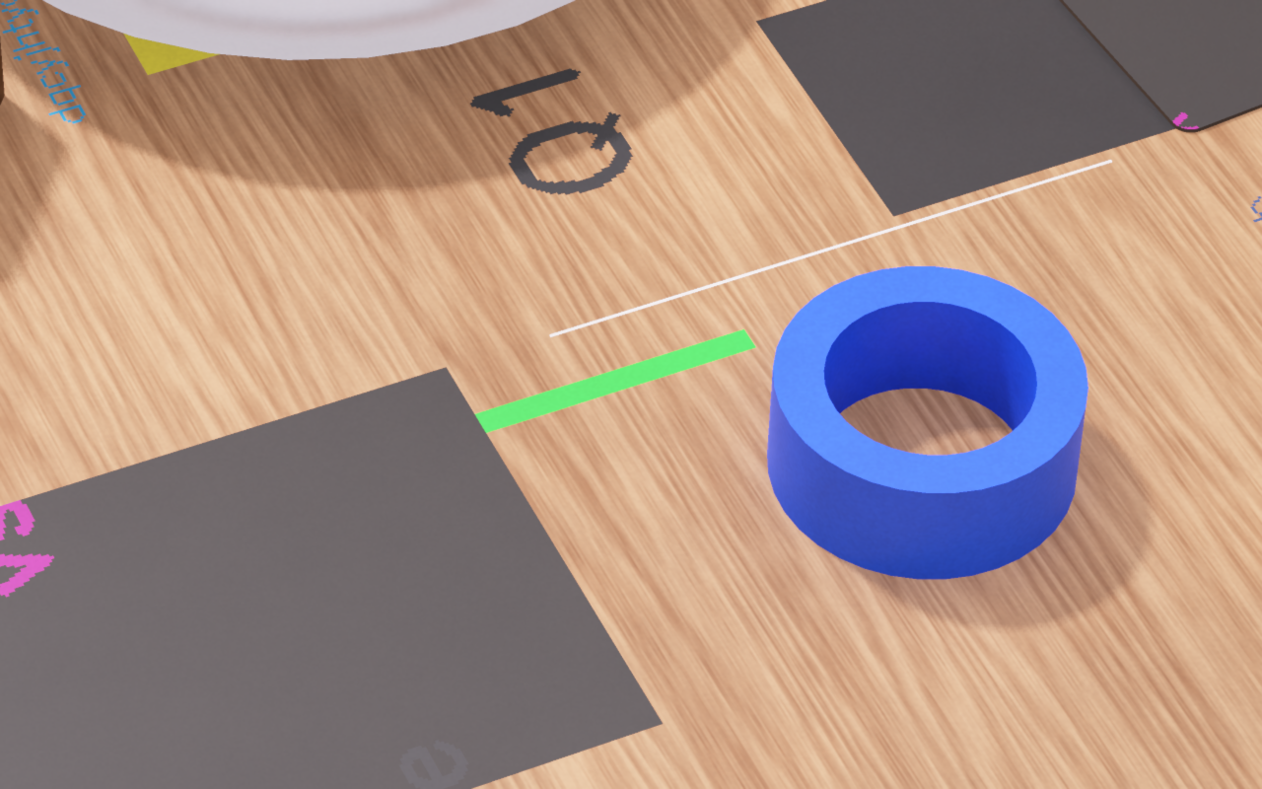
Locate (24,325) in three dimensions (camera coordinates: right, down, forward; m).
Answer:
(-0.094, -0.011, 0.834)

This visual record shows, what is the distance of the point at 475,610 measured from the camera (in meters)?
0.796

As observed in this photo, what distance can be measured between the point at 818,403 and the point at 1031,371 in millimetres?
34

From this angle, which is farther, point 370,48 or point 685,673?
point 370,48

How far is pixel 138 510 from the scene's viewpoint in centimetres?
80.8

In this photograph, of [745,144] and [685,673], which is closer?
[685,673]

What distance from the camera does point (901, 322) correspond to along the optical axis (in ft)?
2.687

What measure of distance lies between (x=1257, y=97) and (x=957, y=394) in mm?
85

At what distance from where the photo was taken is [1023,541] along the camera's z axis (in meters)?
0.804

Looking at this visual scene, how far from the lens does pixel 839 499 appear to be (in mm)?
797

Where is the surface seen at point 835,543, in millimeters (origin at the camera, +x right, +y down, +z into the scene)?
(31, 22, 804)

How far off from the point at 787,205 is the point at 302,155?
7.8 centimetres

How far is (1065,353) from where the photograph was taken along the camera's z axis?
81.0 centimetres

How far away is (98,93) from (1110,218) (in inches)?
6.48

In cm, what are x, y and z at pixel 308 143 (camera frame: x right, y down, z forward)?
(-5.2, -4.0, 86.4)

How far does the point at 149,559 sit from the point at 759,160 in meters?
0.128

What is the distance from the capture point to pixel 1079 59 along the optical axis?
34.77 inches

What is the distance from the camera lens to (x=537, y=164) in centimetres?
86.2

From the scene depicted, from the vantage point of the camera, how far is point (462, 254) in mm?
848

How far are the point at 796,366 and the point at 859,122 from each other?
0.077m
